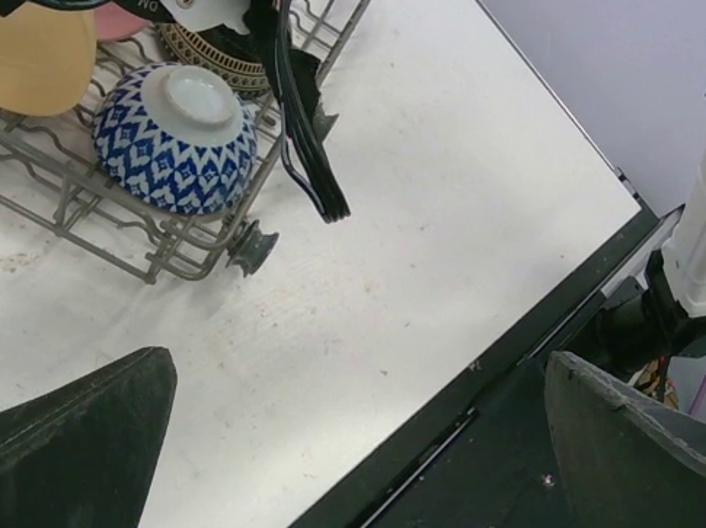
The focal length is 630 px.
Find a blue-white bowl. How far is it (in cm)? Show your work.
Location: (175, 125)
Opposite edges: (105, 100), (249, 172)
Size in pixels = √((249 − 105)² + (172 − 100)²) = 161 px
Actual size ≈ 10.3 cm
Distance from the camera = focal length × actual size / size in pixels = 630 × 10.3 / 161 = 40.3 cm
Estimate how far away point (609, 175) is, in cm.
77.0
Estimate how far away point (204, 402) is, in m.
0.40
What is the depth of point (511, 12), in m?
0.85
